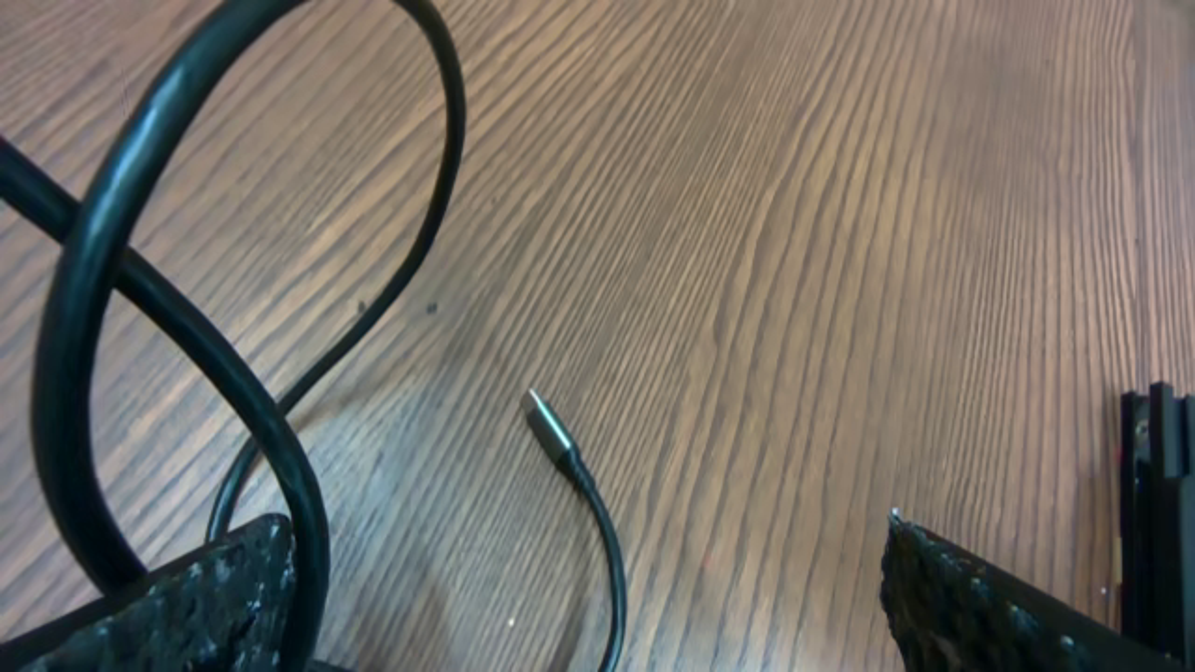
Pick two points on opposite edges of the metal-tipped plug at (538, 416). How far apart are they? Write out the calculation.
Real size: about 2.7 cm
Edges: (524, 396), (565, 454)
Apparent size = sqrt((565 - 524)^2 + (454 - 396)^2) = 71 px
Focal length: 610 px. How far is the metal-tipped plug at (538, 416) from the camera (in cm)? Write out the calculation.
Depth = focal length * real size / apparent size = 610 * 2.7 / 71 = 23.2 cm
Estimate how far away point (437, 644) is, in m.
0.193
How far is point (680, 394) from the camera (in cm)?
24.9
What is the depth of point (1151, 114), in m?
0.415
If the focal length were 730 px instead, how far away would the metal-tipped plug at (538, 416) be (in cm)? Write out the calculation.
Depth = focal length * real size / apparent size = 730 * 2.7 / 71 = 27.8 cm
